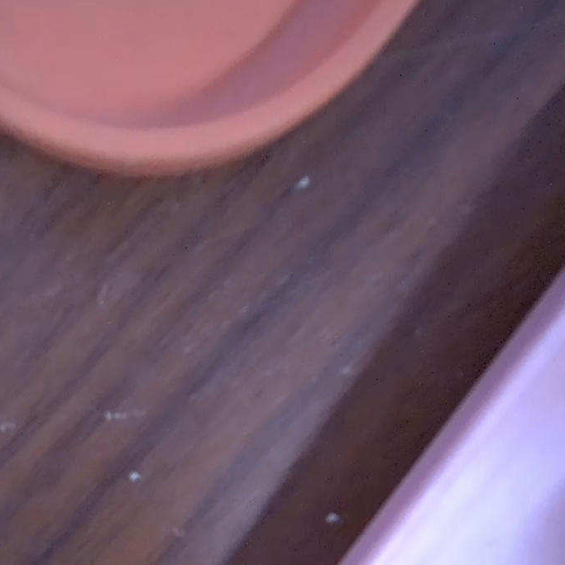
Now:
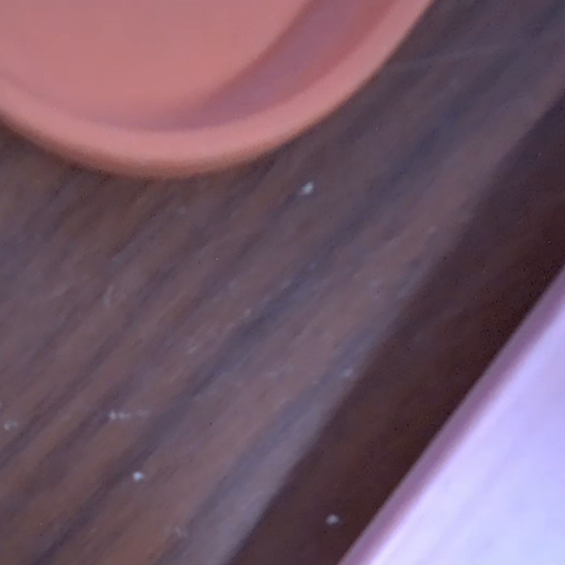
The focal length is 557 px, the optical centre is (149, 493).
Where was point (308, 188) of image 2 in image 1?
[304, 182]
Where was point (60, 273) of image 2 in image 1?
[55, 273]
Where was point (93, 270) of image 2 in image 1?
[87, 270]
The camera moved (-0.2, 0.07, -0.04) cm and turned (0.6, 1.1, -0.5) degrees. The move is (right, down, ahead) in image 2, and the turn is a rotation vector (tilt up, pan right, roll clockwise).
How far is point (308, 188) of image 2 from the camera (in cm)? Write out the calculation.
Match in image 1: (304, 182)
Lens distortion: small, but non-square pixels can throw off triangulation
Depth: about 7.5 cm
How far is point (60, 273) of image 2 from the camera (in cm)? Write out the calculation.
Match in image 1: (55, 273)
Lens distortion: small, but non-square pixels can throw off triangulation
Depth: about 7.5 cm
